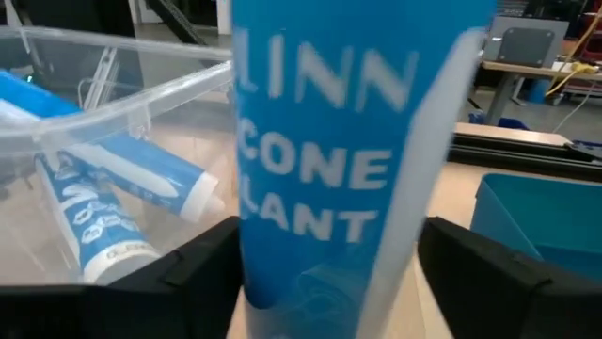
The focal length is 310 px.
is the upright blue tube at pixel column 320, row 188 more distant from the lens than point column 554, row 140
No.
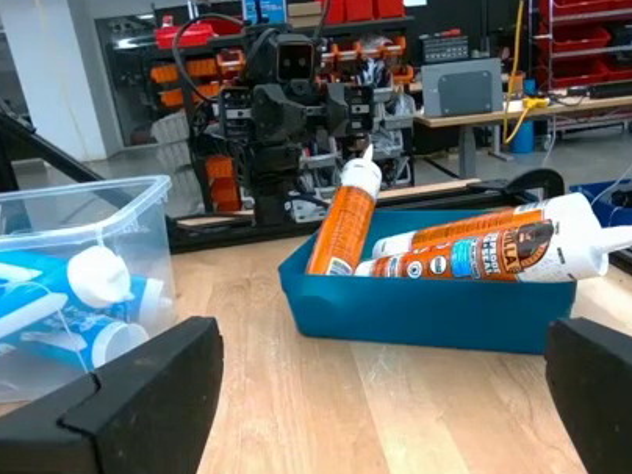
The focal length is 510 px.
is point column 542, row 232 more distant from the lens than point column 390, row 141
No.
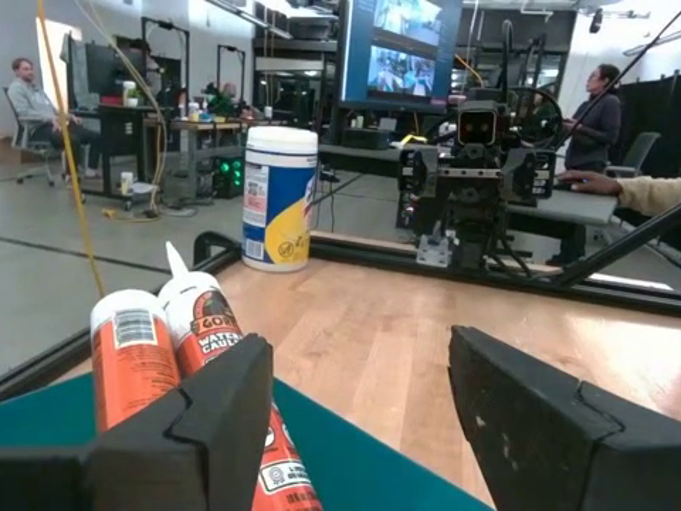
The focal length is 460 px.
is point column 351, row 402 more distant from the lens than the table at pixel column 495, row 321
No.
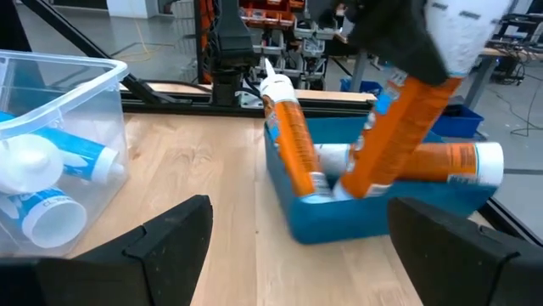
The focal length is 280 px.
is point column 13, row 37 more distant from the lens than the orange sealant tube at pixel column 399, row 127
Yes.
